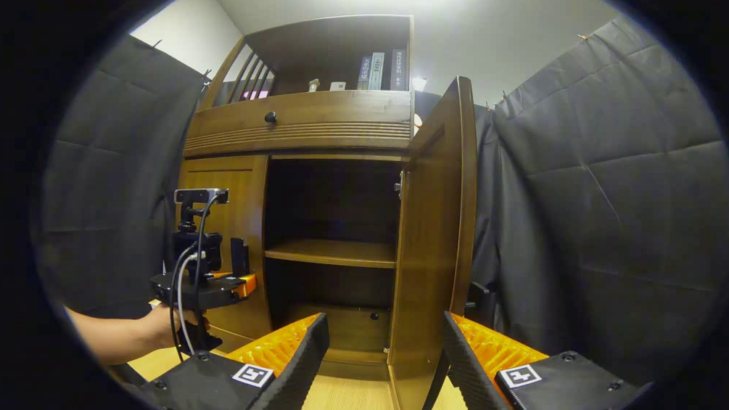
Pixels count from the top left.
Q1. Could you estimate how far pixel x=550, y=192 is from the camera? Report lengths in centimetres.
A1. 67.3 cm

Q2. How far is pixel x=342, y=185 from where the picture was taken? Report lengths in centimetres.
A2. 78.8 cm

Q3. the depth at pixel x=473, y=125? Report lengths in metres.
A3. 0.128 m

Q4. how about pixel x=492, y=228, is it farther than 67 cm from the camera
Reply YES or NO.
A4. YES

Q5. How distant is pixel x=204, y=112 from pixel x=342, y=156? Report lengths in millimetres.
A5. 427 mm

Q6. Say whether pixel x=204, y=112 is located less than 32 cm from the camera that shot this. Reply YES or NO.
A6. NO

